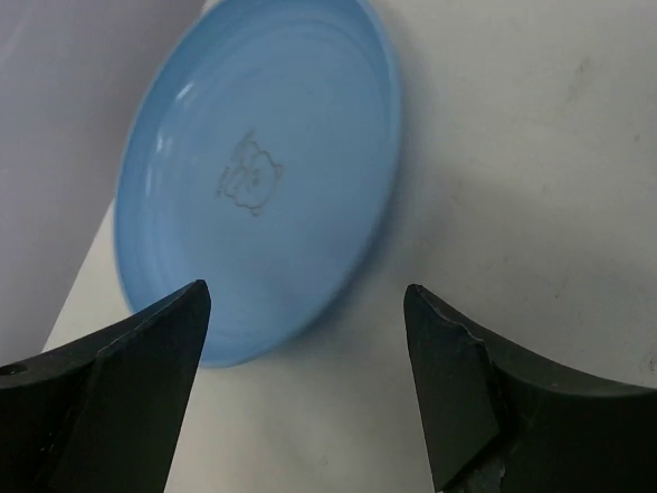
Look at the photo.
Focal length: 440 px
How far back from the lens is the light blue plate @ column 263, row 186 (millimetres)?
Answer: I'd say 230 millimetres.
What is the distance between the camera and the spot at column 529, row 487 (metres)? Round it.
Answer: Approximately 0.07 metres.
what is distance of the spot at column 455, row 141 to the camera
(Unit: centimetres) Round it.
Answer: That's 17 centimetres.
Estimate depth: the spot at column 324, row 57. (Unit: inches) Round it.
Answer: 8 inches, roughly.
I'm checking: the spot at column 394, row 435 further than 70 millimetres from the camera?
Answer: Yep.
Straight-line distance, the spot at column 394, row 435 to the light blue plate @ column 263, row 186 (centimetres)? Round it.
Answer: 14 centimetres
